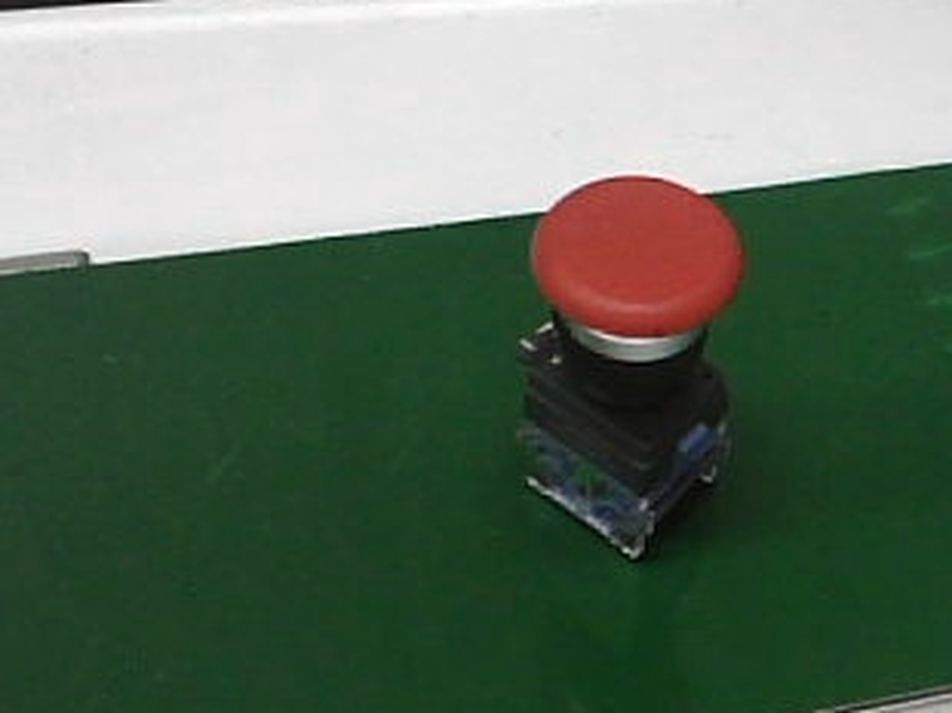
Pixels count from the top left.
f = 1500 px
Q: 0.092 m: is the red button wider than that? Write 1 for yes and 0 for no.
A: 0
Q: Give the depth of the red button relative to the camera. Use m.
A: 0.266
